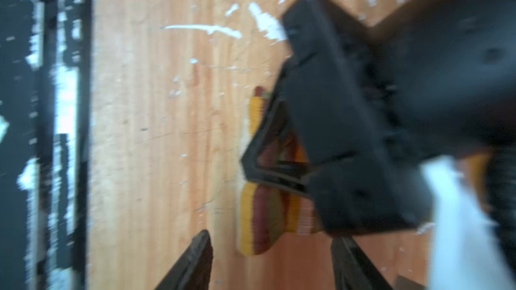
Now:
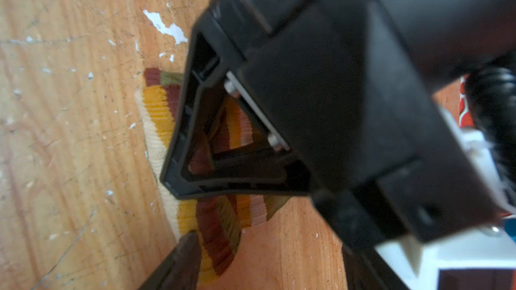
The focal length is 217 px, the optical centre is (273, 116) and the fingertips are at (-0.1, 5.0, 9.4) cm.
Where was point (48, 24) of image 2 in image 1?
[242, 60]
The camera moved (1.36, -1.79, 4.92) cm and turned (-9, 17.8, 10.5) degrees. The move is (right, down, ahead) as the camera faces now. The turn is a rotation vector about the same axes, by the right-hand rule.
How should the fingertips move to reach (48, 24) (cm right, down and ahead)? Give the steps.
In image 1: (242, 60)
Lens distortion: small
Corrected for the turn = (242, 60) rotated by (9, -17.8, -10.5) degrees = (148, 28)
Disparity in x = 148 - 48 = 100 px
Pixels from centre = 148 - 273 = -125 px
Depth = (focal length · move right - pixels from centre · move ahead) / disparity = (217 · 1.36 - (-125) · 4.92) / 100 = (295.12 - (-615)) / 100 = 910.12 / 100 = 9.1 cm
Right of the camera ≈ -9.4 cm
Down from the camera ≈ -3.6 cm
Offset = (right, down, depth) - fingertips = (-9.4, -3.6, 9.1) - (-0.1, 5.0, 9.4) = (-9.3, -8.6, -0.3) cm
Between the fingers? no
